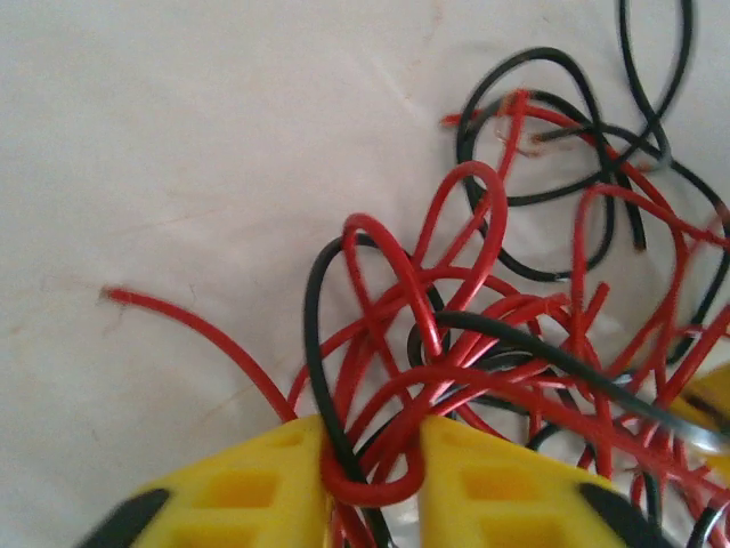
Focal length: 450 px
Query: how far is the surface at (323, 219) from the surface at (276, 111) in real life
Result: 3.2 centimeters
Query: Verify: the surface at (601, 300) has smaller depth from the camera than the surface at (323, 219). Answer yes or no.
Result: no
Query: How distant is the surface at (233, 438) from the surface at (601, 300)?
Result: 11.8 centimeters
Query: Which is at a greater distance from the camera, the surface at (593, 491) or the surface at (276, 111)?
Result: the surface at (276, 111)
